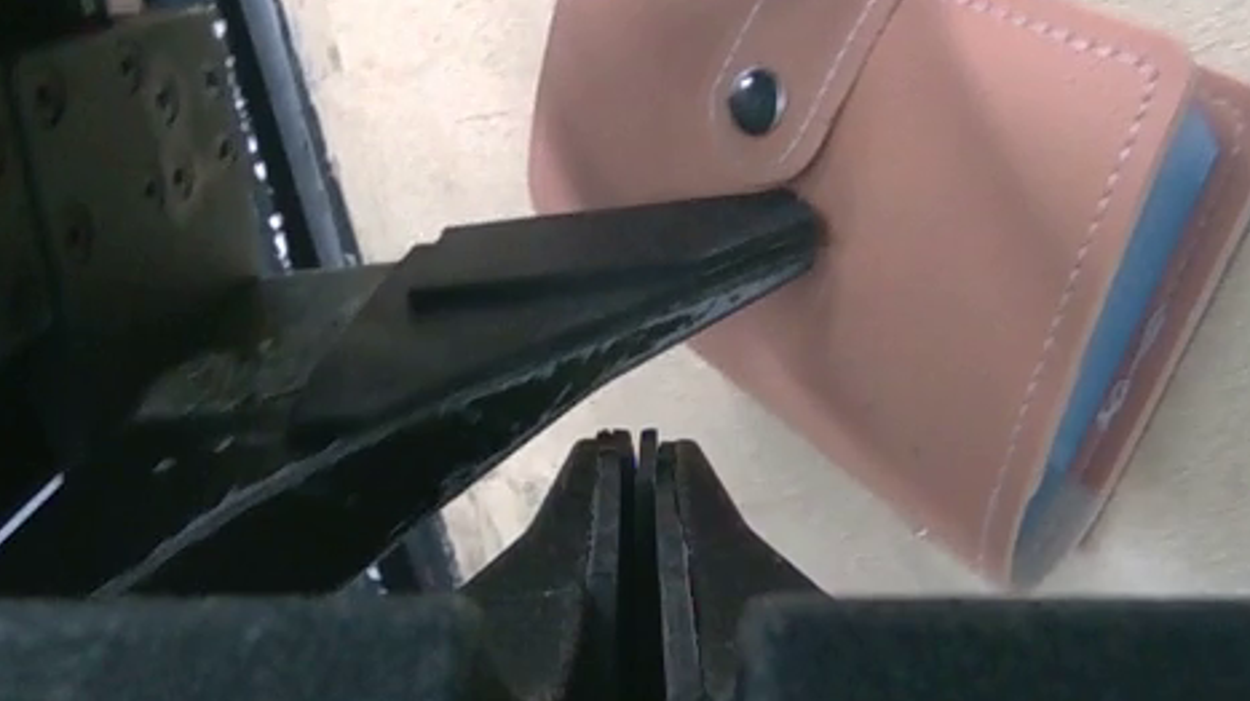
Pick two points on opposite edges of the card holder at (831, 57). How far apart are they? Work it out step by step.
Real span ≈ 10.7 cm
Opposite edges: (552, 37), (1177, 355)
Span in the image = √((1177 - 552)² + (355 - 37)²) = 701 px
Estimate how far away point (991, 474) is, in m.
0.140
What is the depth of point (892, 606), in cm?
3.3
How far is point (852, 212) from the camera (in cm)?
15.5
